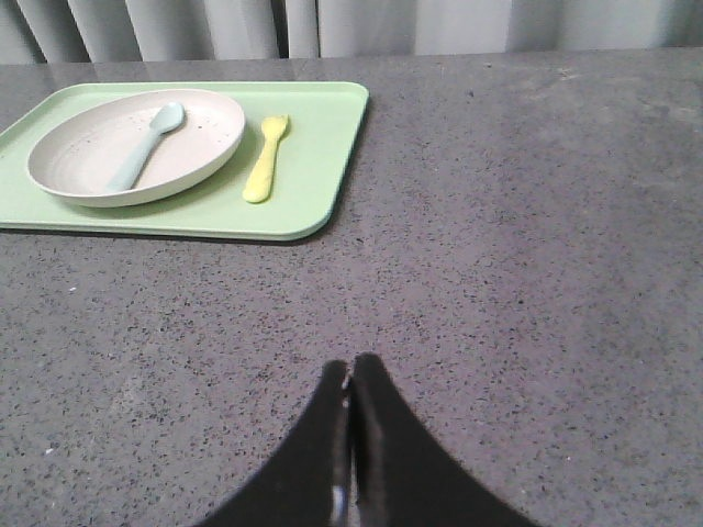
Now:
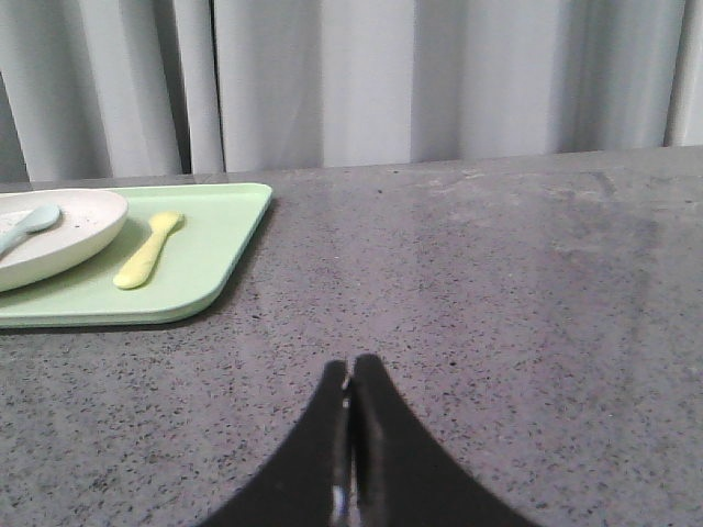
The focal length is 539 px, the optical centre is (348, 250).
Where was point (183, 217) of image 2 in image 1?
[290, 121]
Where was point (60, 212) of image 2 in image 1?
[184, 111]
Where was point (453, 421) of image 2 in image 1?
[514, 353]
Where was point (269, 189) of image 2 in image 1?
[365, 91]
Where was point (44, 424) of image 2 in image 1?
[215, 324]
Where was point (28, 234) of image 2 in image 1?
[161, 135]
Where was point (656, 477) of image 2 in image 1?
[663, 417]
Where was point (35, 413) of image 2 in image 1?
[207, 314]
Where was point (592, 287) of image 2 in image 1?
[658, 231]
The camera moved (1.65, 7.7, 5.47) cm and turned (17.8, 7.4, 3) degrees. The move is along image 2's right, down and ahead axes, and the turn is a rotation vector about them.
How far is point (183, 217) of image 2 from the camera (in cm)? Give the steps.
In image 1: (290, 121)
Lens distortion: small
Without the rotation = (290, 121) rotated by (-17.8, -7.4, -3) degrees = (218, 295)
Disparity in y = 295 − 217 = 78 px
Pixels from centre = 295 − 250 = 45 px
Depth = (focal length × move down − pixels from centre × move ahead) / disparity = (539 × 7.7 − 45 × 5.47) / 78 = (4150.3 − 246.15) / 78 = 3904.15 / 78 = 50.1 cm
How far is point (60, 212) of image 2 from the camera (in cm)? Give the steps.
In image 1: (184, 111)
Lens distortion: small
Without the rotation = (184, 111) rotated by (-17.8, -7.4, -3) degrees = (107, 290)
Disparity in y = 290 − 212 = 78 px
Pixels from centre = 290 − 250 = 40 px
Depth = (focal length × move down − pixels from centre × move ahead) / disparity = (539 × 7.7 − 40 × 5.47) / 78 = (4150.3 − 218.8) / 78 = 3931.5 / 78 = 50.4 cm
